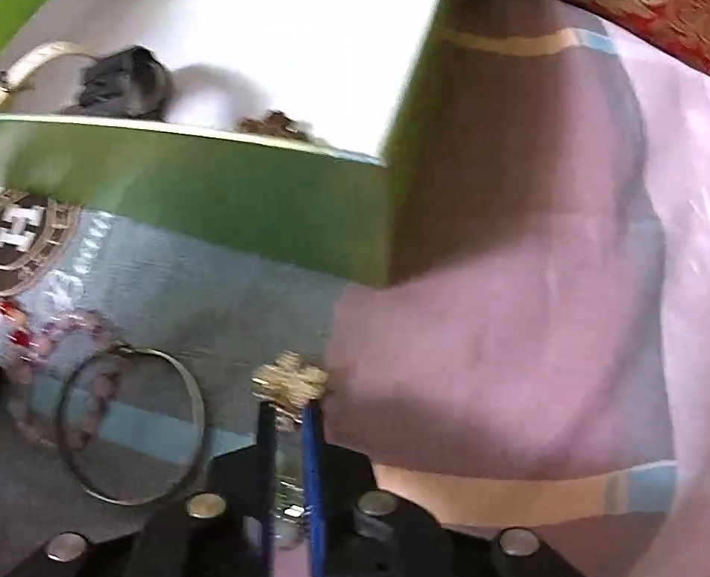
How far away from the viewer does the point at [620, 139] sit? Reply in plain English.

It's roughly 16.6 centimeters from the lens.

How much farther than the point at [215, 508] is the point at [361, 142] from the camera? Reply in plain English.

Something like 10.7 centimeters.

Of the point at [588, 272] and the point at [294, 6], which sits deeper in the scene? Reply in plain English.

That's the point at [294, 6].

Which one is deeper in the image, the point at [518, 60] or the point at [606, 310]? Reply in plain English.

the point at [518, 60]

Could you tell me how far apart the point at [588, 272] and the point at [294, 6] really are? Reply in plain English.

It comes to 21.1 centimeters.

